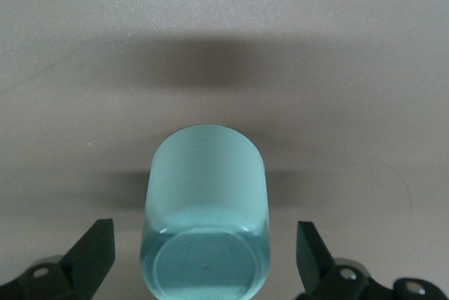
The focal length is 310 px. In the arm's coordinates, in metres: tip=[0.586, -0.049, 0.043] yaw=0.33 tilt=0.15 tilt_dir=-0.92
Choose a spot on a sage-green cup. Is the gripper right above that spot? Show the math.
Sage-green cup: pixel (205, 218)
Where the gripper would land: (208, 228)
Error right in the picture ≈ 0.000 m
Error up in the picture ≈ 0.027 m
Picture right, in the arm's axes = (cos(yaw), sin(yaw)) = (cos(0.33), sin(0.33)) = (0.946, 0.324)
Picture up, in the arm's axes = (-sin(yaw), cos(yaw)) = (-0.324, 0.946)
Move = error right × picture right + error up × picture up = 0.000 × (0.946, 0.324) + 0.027 × (-0.324, 0.946) = (-0.009, 0.026) m
Goal = tip + move = (0.586, -0.049) + (-0.009, 0.026) = (0.577, -0.023) m
Distance to move = √((-0.009)² + 0.026²) = 0.028 m
Lined up (within 0.02 m)? 0.028 ≥ 0.02, so no
